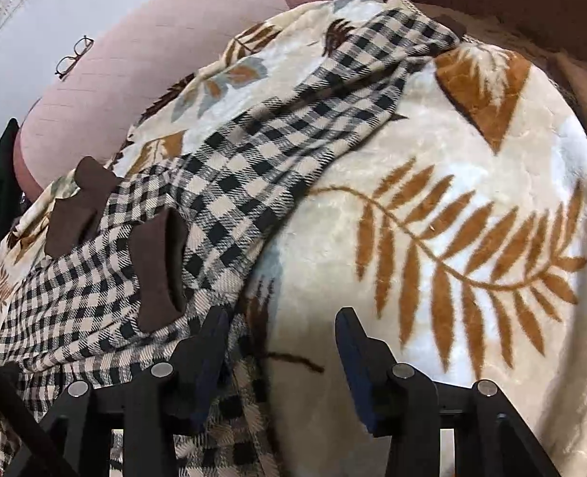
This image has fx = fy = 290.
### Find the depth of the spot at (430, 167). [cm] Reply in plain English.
Its depth is about 18.2 cm.

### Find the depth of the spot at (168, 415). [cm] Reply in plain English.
Its depth is about 6.0 cm.

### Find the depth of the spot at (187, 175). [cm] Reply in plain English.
Its depth is about 22.1 cm.

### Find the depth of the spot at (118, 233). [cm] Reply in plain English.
Its depth is about 23.0 cm.

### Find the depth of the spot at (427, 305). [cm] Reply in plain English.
Its depth is about 13.8 cm.

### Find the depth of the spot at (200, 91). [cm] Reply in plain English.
Its depth is about 39.6 cm.

